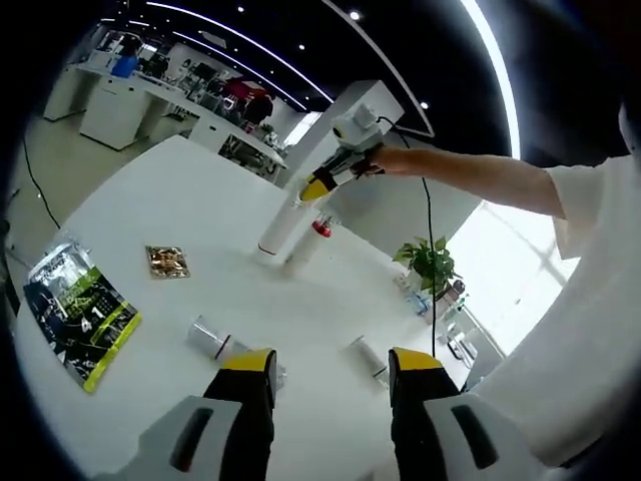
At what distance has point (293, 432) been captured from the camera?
174mm

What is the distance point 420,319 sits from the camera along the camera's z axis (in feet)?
2.99

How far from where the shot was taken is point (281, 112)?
492.5 cm

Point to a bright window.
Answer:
[506,271]

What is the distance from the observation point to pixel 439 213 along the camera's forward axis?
2541 millimetres

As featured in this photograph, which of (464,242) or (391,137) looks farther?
(391,137)

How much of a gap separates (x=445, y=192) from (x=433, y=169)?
9.023 ft

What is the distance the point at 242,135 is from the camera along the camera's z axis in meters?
2.14

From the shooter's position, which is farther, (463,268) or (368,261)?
(463,268)

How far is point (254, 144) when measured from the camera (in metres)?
2.17

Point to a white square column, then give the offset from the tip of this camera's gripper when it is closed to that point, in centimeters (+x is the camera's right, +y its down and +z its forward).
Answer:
(389, 95), offset (83.5, -227.2, 214.4)

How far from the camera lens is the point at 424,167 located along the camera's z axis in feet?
1.02

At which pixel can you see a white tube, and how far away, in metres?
[285, 222], 0.403 metres

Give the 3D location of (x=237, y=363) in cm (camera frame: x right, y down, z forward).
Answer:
(-4.4, 5.2, 8.5)

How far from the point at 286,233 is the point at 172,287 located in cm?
24.7

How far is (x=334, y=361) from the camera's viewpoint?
327mm

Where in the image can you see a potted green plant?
(431, 263)

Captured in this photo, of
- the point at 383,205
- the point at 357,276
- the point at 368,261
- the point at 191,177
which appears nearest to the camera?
the point at 191,177

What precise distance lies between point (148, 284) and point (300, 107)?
20.644 ft

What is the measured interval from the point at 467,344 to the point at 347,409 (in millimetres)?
1464

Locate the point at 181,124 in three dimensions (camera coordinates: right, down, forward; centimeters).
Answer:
(-336.5, -294.7, 324.5)
